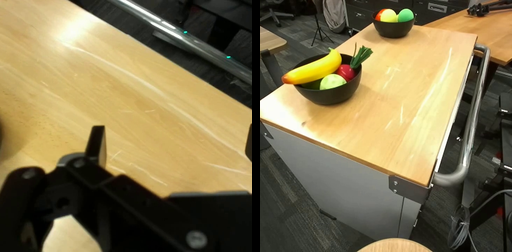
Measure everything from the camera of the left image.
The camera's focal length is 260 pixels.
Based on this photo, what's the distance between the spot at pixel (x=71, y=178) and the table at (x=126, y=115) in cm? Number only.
36.8
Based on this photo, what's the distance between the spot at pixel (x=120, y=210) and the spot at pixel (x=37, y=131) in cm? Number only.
46.1
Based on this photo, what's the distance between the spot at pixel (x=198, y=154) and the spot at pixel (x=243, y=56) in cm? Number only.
96.5
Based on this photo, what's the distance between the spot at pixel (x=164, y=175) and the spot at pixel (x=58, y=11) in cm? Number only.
36.4
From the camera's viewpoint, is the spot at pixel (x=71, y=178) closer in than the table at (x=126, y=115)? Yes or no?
yes
